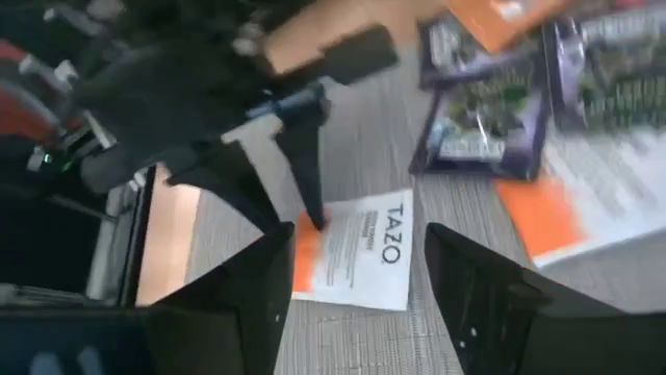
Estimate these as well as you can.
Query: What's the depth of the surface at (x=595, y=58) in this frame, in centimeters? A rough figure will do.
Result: 17 cm
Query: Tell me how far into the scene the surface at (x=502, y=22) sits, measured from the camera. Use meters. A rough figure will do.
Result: 0.21 m
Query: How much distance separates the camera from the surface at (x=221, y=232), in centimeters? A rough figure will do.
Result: 28 cm
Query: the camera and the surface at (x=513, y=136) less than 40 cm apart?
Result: yes
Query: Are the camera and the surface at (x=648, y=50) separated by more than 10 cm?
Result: yes
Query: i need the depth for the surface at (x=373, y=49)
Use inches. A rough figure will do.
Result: 6 in
